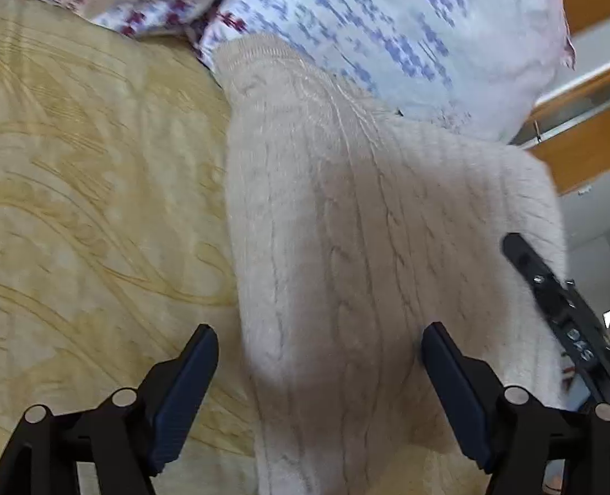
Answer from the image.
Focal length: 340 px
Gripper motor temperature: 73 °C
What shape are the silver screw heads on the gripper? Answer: Round
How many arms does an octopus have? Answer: Eight arms
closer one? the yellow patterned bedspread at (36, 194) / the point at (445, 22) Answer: The yellow patterned bedspread at (36, 194).
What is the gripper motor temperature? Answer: 73 °C
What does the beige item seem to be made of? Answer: Knitted yarn
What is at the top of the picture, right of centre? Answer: It is white fabric with a blue and purple floral print, perhaps a pillow.
